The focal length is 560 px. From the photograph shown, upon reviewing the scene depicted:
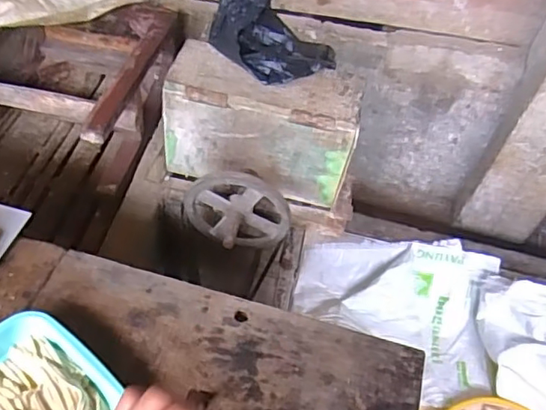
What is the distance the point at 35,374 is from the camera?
0.668m

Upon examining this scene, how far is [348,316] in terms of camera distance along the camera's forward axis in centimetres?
164.6

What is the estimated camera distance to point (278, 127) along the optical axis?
1016 mm

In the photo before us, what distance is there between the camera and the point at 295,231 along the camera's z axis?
116.4 cm

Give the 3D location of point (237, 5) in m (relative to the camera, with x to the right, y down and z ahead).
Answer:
(-0.064, -0.353, 1.011)

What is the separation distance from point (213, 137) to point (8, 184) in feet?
2.154

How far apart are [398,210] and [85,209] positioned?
1230 mm

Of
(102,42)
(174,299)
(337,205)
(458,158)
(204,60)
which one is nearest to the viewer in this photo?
(174,299)

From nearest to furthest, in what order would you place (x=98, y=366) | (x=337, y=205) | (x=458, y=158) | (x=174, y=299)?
(x=98, y=366)
(x=174, y=299)
(x=337, y=205)
(x=458, y=158)

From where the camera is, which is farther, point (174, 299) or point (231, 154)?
point (231, 154)

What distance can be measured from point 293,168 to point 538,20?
1080mm

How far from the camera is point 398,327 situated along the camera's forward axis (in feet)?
5.354

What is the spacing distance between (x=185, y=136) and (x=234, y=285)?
39.2 cm

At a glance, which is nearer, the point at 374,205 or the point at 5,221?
the point at 5,221

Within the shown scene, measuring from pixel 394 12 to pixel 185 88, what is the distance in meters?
0.973

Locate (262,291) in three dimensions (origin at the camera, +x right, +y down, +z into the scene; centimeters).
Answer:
(-2.4, 19.8, 127.5)

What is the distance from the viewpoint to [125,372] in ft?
2.317

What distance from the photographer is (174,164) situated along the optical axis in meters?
1.147

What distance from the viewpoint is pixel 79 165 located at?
1472mm

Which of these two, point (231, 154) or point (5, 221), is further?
point (231, 154)

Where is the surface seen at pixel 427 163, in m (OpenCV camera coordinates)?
(0.548, -0.145, 2.035)

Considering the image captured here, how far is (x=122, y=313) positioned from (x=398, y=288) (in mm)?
1097

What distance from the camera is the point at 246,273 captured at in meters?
1.277
